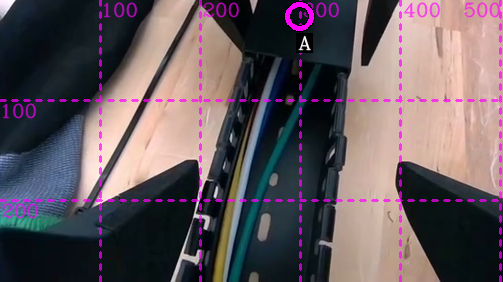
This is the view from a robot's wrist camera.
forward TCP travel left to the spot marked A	52 millimeters
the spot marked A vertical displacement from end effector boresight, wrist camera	58 millimeters up
